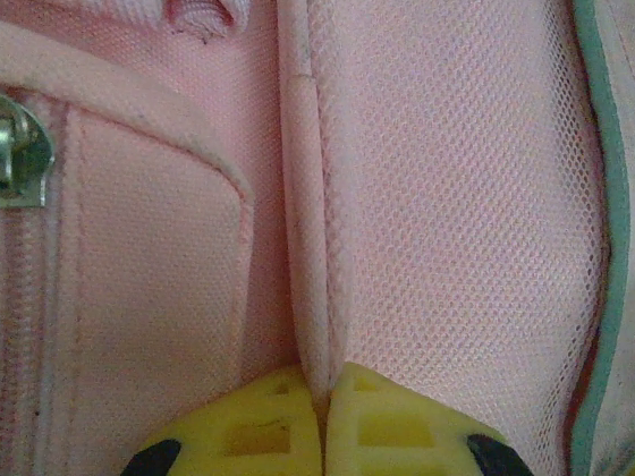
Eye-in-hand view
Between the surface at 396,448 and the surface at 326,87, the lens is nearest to the surface at 396,448.
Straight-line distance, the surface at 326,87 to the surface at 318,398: 2 in.
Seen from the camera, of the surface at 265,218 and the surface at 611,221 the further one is the surface at 611,221.
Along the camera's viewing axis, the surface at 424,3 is 4 in out.
